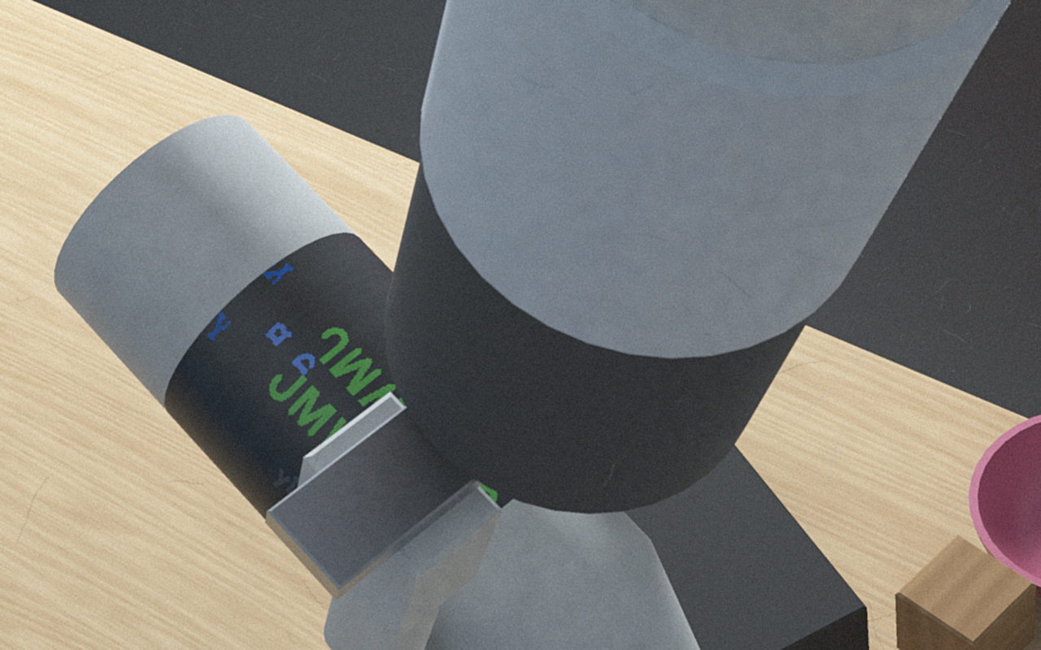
**If I'm looking through this camera, how far away is the cube located at x=965, y=604 in cm? Leave out the unit.**
76.0

**what is distance of the spot at x=355, y=383 to the camera
Report lengths in cm. Leave out the unit.**
49.8

**camera to the spot at x=407, y=195 distance pls
Report lengths in cm. Leave out the unit.**
98.4

**Along the viewing direction, how far away is the spot at x=1013, y=409 in cm? Leave out the unit.**
171.9

